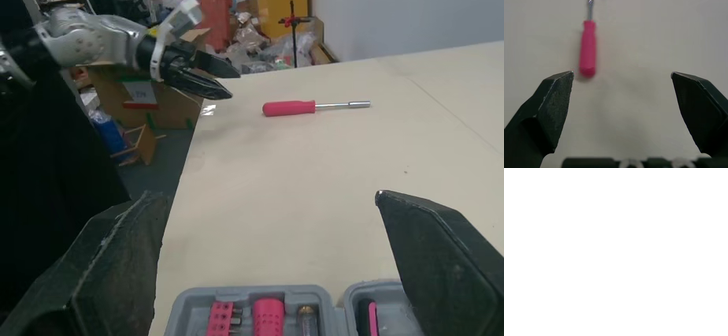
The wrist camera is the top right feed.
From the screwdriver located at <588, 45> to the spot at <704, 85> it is 161 millimetres.
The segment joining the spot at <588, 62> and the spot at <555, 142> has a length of 125 millimetres.
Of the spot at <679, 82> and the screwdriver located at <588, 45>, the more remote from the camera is the screwdriver located at <588, 45>.
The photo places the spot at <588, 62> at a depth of 177 millimetres.
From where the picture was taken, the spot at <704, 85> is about 66 millimetres away.
